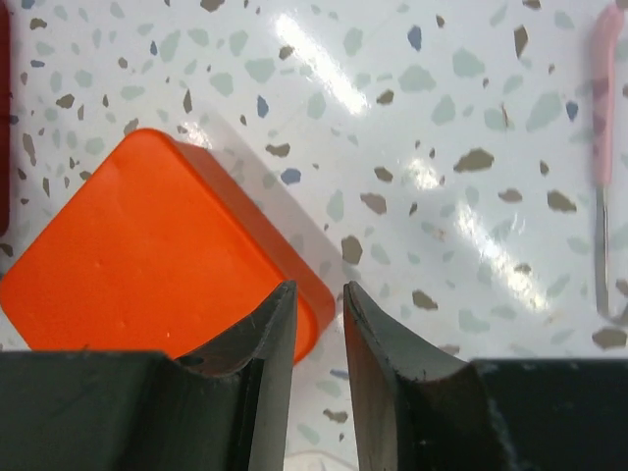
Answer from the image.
Depth-wise, the spot at pixel (517, 72) or the spot at pixel (377, 330): which comes first? Answer: the spot at pixel (377, 330)
is the spot at pixel (257, 175) further away than 0.12 m from cam
Write 1 for yes and 0 for no. Answer: 1
Guess how far the spot at pixel (48, 183) is from the lens. Answer: approx. 0.352 m
The spot at pixel (444, 33) — depth? Answer: approx. 0.252 m
Distance of the spot at pixel (149, 320) from the lens? Answer: approx. 0.253 m
